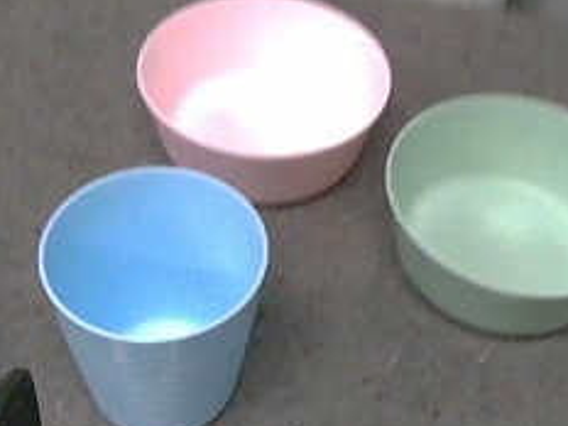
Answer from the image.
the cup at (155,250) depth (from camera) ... 37.6 cm
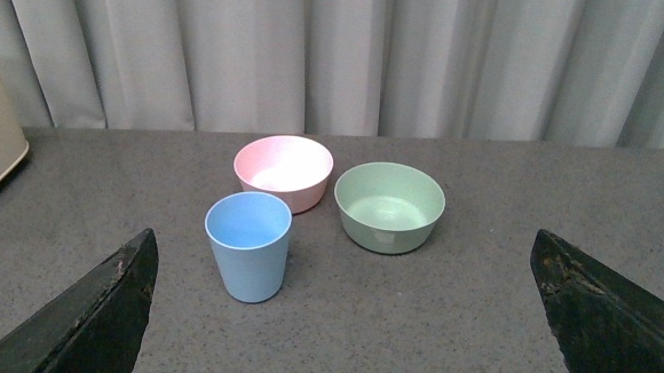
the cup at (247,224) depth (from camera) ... 45.2 cm
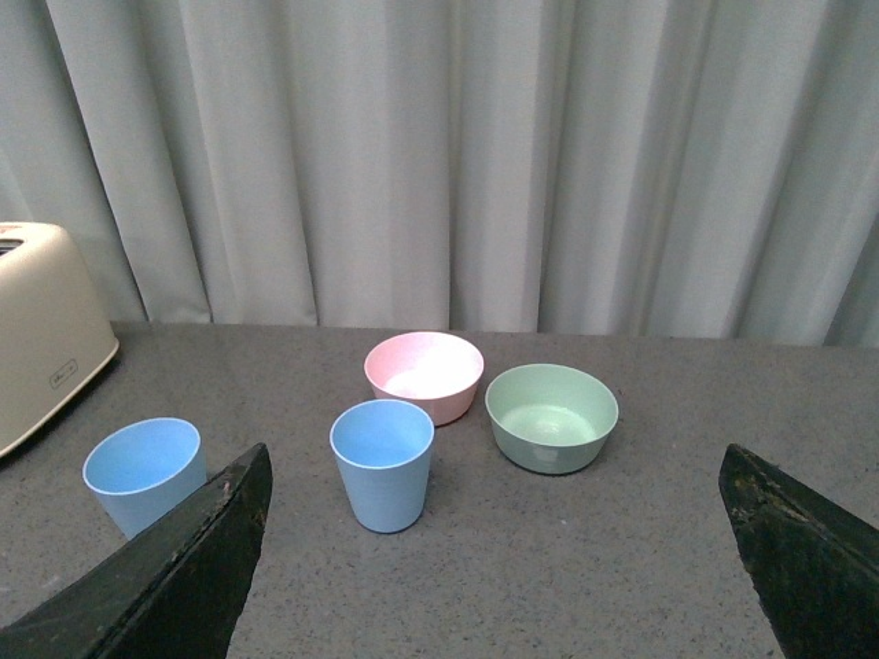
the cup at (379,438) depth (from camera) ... 45.1 cm
